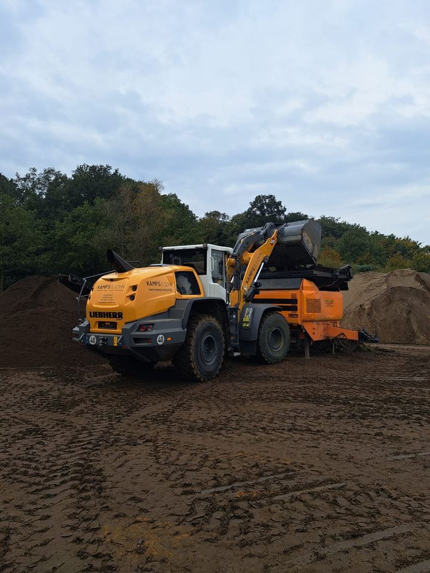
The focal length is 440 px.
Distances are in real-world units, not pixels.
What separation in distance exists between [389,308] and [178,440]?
12.8 m

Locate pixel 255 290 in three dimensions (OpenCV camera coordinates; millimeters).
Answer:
(918, 102, 10008)

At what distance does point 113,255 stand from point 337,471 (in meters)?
4.90

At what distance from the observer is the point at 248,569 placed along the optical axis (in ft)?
8.07

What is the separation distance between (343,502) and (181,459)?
1.54m

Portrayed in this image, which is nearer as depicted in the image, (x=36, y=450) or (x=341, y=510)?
(x=341, y=510)

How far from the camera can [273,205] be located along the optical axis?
48.7 metres

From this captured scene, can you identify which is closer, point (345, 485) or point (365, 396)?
point (345, 485)

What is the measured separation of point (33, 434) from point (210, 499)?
265cm

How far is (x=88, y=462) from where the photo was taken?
4.09 metres

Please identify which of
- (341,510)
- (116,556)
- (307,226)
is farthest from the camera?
(307,226)

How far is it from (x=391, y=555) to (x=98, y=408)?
440 cm

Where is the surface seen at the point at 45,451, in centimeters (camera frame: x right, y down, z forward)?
(-170, 166, 443)

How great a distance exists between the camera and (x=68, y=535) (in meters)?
2.85

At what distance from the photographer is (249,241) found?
32.3ft

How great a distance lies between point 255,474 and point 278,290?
722 centimetres

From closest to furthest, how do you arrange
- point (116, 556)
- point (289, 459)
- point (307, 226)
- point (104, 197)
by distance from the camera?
point (116, 556), point (289, 459), point (307, 226), point (104, 197)

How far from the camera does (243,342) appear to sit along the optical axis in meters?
9.42

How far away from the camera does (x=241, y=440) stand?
4.59m

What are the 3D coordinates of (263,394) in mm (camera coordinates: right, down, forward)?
(736, 1660, 6730)

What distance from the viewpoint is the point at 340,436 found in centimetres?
471

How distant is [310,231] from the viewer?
10492 mm

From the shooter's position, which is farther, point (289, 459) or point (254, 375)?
point (254, 375)
